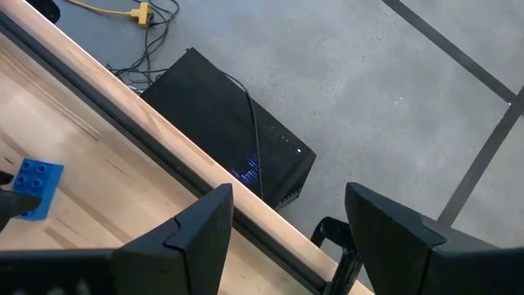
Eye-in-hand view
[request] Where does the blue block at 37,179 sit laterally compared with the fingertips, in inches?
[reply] Looks like 10.4 in left.
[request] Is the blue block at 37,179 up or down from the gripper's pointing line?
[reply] Move the gripper down.
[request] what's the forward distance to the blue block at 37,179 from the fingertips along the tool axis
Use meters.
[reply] 0.163 m from the fingertips.
